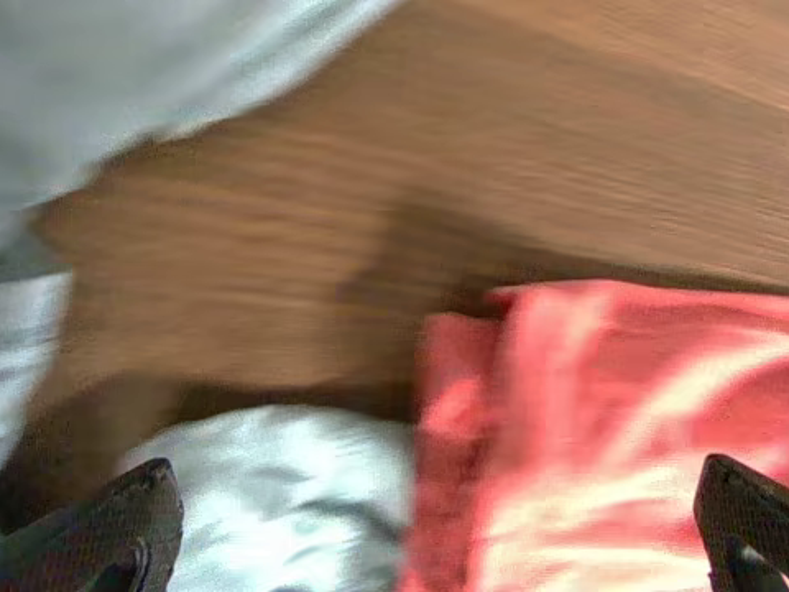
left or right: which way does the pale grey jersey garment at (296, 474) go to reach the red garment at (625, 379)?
right
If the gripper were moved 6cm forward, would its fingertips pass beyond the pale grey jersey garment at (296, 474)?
yes
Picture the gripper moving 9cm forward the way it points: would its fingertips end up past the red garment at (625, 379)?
yes
